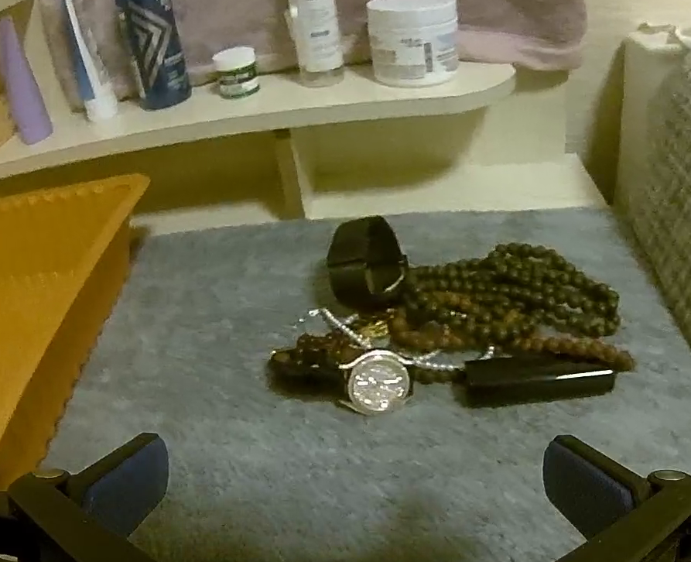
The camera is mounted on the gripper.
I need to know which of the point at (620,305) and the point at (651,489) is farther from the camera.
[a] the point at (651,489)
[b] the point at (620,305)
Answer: [b]
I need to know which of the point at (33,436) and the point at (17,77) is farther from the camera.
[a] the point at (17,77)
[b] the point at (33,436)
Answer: [a]
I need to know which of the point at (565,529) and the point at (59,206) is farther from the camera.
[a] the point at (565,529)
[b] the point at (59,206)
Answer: [b]
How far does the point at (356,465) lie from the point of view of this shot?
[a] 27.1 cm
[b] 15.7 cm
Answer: [a]
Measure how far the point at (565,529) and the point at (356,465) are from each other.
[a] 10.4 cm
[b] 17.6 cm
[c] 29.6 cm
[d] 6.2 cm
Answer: [a]
